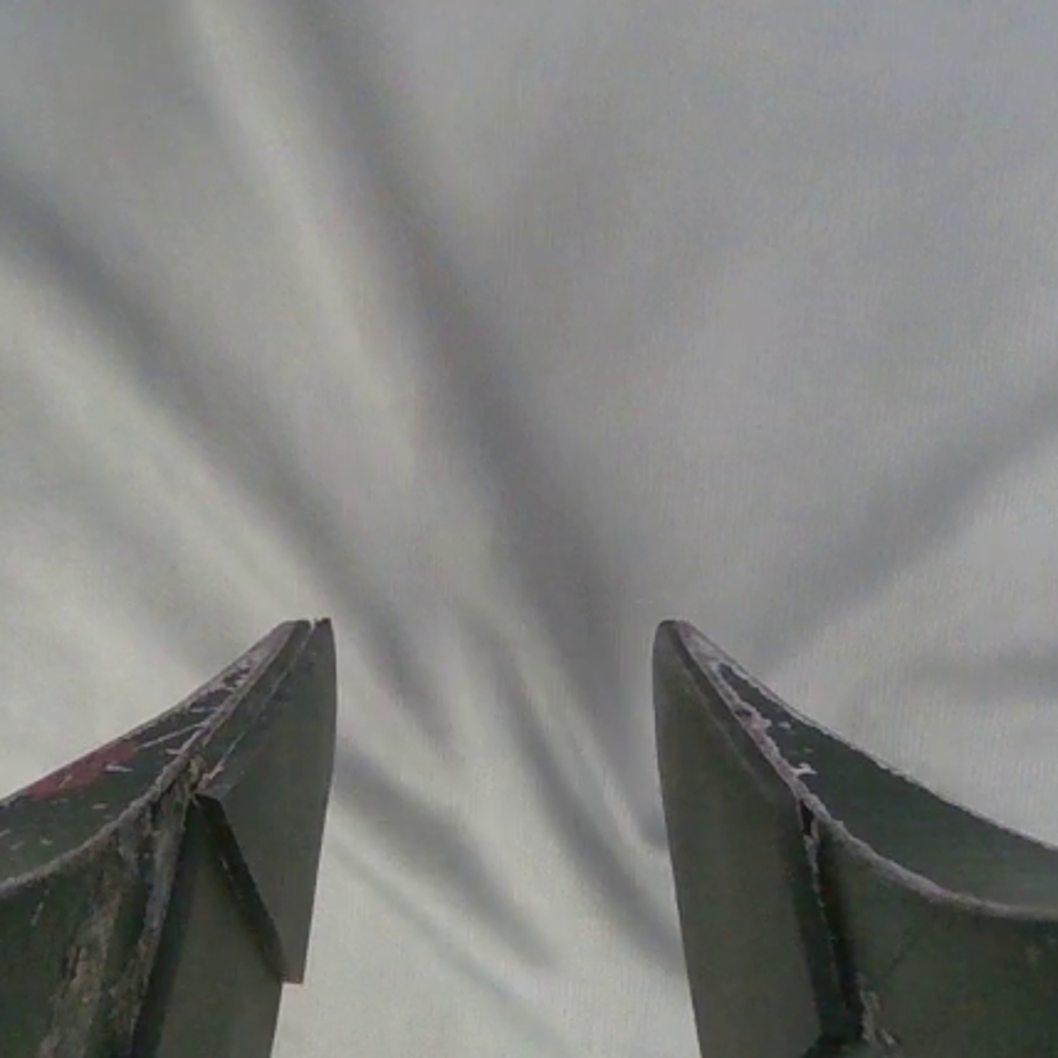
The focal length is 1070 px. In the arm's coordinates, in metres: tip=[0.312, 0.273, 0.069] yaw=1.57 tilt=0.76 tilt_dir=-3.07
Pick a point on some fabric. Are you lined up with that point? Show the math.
Fabric: pixel (495, 275)
Going straight down, the gripper lands at: (506, 575)
Offset right in the picture ≈ -0.002 m
Offset up in the picture ≈ 0.053 m
Picture right, in the arm's axes = (cos(yaw), sin(yaw)) = (cos(1.57), sin(1.57)) = (0.001, 1.000)
Picture up, in the arm's axes = (-sin(yaw), cos(yaw)) = (-1.000, 0.001)
Move = offset right * picture right + offset up * picture up = -0.002 * (0.001, 1.000) + 0.053 * (-1.000, 0.001) = (-0.053, -0.002) m
New position = tip + move = (0.312, 0.273) + (-0.053, -0.002) = (0.259, 0.271) m
Length of the move = sqrt((-0.053)^2 + (-0.002)^2) = 0.053 m
Lined up (within 0.02 m)? 0.053 >= 0.02, so no
